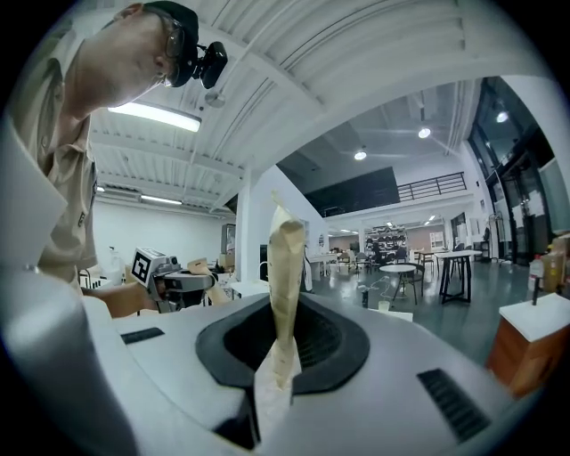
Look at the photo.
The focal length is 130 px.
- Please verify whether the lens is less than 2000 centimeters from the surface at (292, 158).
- Yep.
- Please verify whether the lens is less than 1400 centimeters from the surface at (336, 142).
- Yep.
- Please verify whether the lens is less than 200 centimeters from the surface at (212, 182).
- Nope.
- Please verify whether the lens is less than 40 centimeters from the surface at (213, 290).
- Yep.
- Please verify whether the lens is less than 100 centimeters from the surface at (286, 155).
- Nope.
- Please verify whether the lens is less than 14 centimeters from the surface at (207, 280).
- Nope.
